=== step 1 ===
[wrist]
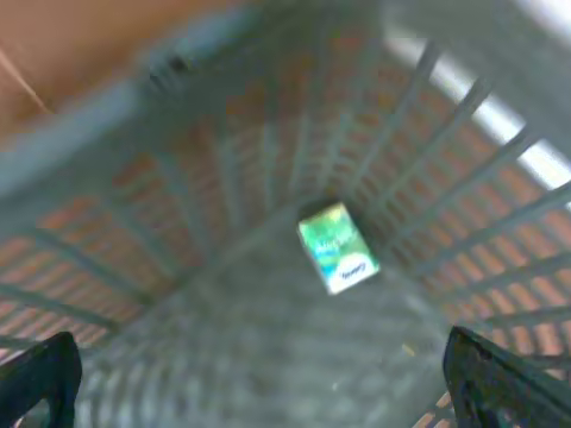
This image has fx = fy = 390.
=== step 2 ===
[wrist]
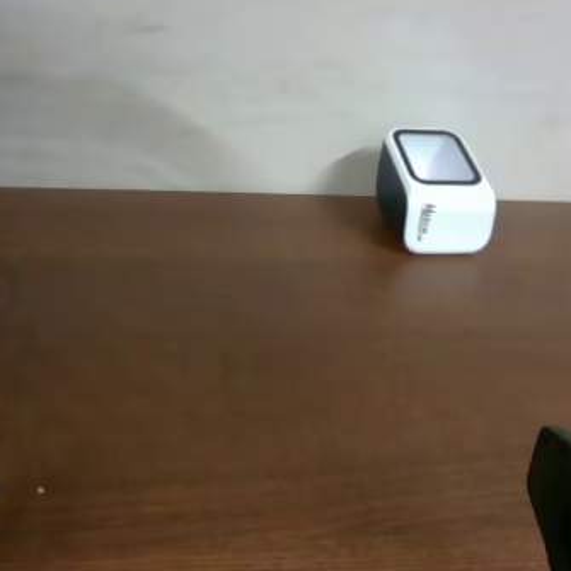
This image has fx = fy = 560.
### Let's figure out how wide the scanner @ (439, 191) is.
Best guess: 114 mm.

